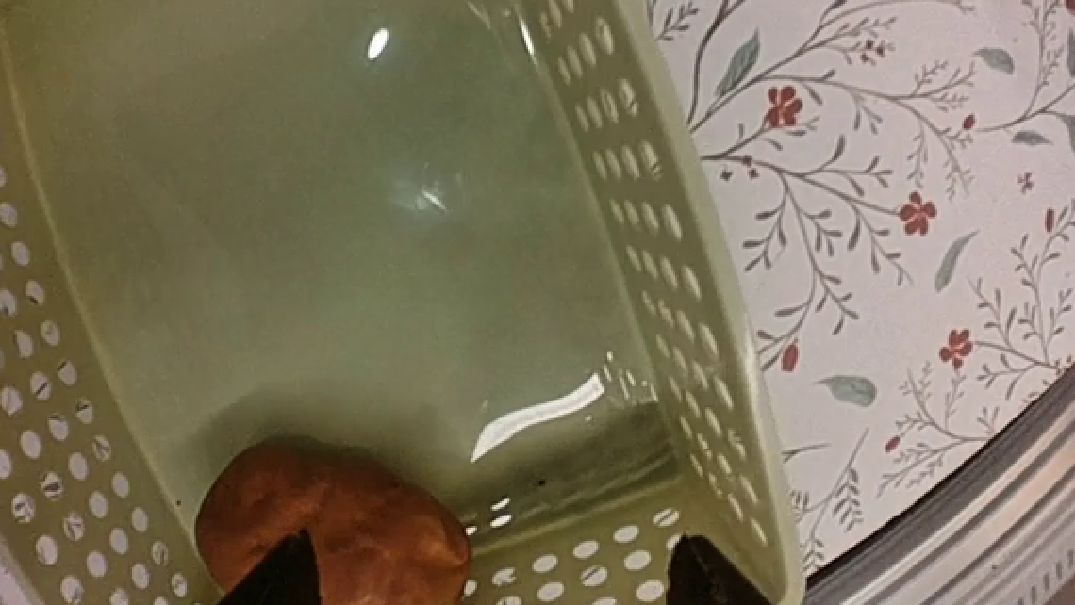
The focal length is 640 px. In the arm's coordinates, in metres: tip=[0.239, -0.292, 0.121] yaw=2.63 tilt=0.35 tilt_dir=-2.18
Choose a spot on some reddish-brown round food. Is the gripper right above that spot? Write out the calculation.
Reddish-brown round food: pixel (395, 555)
Where the gripper would land: (481, 363)
Gap right in the image ≈ -0.026 m
Gap up in the image ≈ -0.046 m
Image right, in the arm's axes = (cos(yaw), sin(yaw)) = (cos(2.63), sin(2.63)) = (-0.872, 0.490)
Image up, in the arm's axes = (-sin(yaw), cos(yaw)) = (-0.490, -0.872)
Move = gap right × image right + gap up × image up = -0.026 × (-0.872, 0.490) + (-0.046) × (-0.490, -0.872) = (0.045, 0.027) m
Goal = tip + move = (0.239, -0.292) + (0.045, 0.027) = (0.284, -0.265) m
Distance to move = √(0.045² + 0.027²) = 0.052 m
Lined up (within 0.02 m)? 0.052 ≥ 0.02, so no
